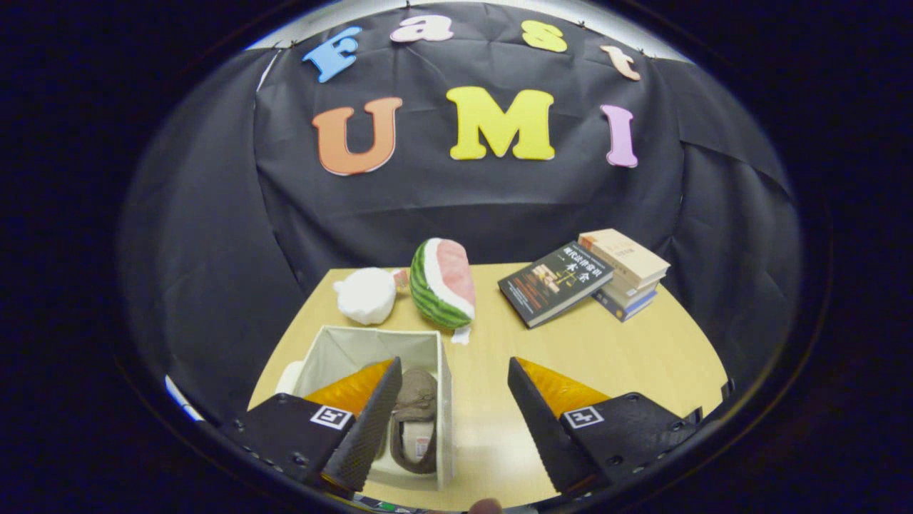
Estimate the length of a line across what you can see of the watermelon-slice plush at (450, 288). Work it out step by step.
True span: about 13.6 cm
Edge pixels: (410, 288), (473, 288)
Span in the image = 473 - 410 = 63 px
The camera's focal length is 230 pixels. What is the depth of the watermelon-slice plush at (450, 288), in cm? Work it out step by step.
Distance = focal length * true span / span in the image = 230 * 13.6 / 63 = 49.7 cm
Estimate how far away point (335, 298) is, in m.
0.62
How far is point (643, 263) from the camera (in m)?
0.49
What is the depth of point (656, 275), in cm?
45.5
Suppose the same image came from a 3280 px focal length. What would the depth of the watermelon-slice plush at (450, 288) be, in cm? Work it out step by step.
Distance = focal length * true span / span in the image = 3280 * 13.6 / 63 = 708.1 cm
